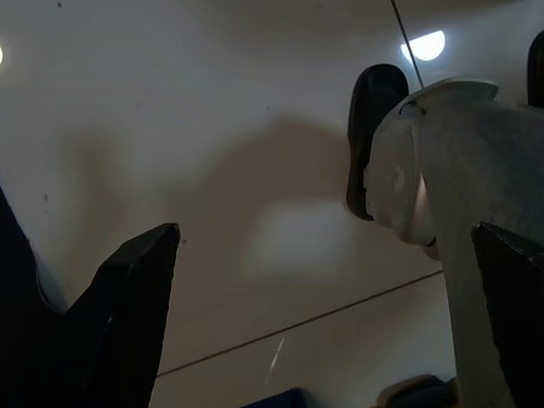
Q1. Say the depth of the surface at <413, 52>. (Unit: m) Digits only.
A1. 0.563

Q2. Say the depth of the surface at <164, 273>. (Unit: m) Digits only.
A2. 0.108

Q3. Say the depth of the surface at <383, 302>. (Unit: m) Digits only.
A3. 0.645

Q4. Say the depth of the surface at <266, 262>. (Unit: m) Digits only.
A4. 0.636

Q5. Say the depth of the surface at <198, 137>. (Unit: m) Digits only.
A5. 0.598

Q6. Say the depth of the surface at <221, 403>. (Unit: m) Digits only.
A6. 0.691

